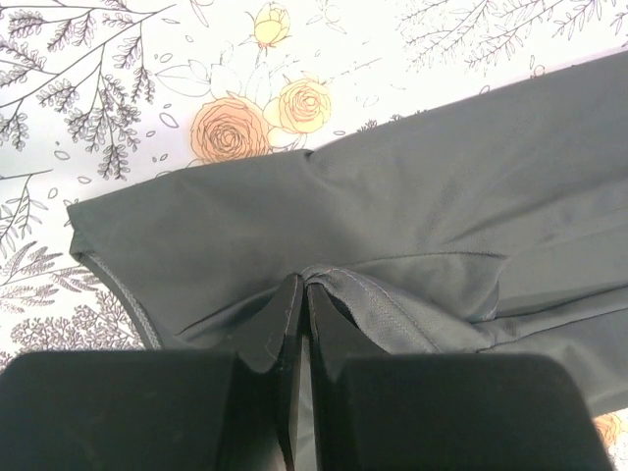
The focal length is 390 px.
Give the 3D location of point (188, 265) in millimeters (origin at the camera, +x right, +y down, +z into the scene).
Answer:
(-61, 14, 201)

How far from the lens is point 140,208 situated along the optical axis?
19.1cm

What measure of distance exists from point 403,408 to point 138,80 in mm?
197

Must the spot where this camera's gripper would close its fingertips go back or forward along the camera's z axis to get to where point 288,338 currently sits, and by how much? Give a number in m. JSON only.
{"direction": "back", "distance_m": 0.062}

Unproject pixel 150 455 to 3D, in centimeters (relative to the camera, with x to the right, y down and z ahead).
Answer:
(-1.2, 1.6, 2.8)

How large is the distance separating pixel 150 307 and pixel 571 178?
0.777ft

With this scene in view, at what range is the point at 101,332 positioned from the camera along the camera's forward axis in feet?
0.726

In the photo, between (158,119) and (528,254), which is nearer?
(158,119)

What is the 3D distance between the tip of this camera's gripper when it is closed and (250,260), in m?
0.064

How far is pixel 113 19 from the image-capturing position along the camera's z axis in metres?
0.174

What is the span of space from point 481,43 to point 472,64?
0.010 m

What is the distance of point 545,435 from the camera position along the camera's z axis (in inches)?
1.14

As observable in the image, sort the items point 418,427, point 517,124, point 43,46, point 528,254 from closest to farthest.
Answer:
point 418,427 → point 43,46 → point 517,124 → point 528,254

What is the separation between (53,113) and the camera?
0.184 m

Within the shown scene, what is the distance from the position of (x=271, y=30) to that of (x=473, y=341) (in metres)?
0.198

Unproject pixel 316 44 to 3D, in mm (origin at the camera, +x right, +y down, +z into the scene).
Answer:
(5, -93, 184)

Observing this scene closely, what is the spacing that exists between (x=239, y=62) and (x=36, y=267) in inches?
6.06

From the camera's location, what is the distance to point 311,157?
0.195 metres

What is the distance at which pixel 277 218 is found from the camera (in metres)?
0.202

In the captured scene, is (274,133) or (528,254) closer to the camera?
(274,133)

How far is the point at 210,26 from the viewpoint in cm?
17.8

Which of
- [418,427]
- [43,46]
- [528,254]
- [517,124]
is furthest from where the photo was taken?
[528,254]

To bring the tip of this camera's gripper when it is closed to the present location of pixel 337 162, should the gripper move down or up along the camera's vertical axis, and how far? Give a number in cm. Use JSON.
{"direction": "up", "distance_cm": 5.7}

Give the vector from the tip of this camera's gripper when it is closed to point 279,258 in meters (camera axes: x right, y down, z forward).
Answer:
(-0.013, -0.007, 0.059)

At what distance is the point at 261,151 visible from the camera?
197mm

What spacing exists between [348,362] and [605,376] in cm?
27.7

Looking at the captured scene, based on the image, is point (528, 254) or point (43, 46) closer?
point (43, 46)
